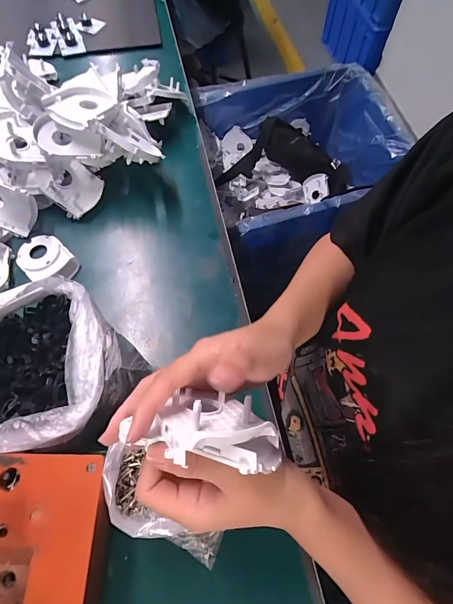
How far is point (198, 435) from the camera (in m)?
0.194
